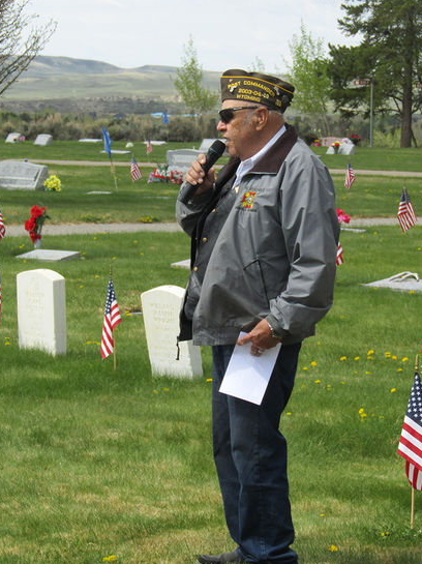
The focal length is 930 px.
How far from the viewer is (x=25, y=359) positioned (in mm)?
8849

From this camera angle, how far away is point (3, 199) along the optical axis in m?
24.2

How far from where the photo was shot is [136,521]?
201 inches

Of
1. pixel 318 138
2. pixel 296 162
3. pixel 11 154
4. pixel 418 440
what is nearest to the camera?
pixel 296 162

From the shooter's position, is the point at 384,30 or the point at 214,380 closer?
the point at 214,380

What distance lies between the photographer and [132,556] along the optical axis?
460 centimetres

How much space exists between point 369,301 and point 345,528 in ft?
23.1

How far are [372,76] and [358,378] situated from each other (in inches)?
2101

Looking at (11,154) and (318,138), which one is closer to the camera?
(11,154)

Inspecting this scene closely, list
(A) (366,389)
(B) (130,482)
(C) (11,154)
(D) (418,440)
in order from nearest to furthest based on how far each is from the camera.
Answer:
(D) (418,440) < (B) (130,482) < (A) (366,389) < (C) (11,154)

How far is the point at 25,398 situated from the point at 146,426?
127 centimetres

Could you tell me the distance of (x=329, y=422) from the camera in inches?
272

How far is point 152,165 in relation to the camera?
38538 millimetres

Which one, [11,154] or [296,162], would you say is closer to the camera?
[296,162]

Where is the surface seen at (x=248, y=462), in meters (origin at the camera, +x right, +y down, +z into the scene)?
(0.16, 0.76, 3.92)

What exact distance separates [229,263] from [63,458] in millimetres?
2932

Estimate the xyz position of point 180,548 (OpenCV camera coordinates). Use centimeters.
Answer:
(-15, 134, 467)

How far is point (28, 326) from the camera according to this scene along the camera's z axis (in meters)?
9.17

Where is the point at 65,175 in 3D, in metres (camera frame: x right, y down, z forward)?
(-5.06, -3.71, 32.47)

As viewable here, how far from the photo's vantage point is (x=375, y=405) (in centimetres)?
734

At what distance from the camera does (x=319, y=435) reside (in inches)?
264

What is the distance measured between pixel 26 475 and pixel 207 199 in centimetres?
264

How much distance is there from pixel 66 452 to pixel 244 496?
2.71 m
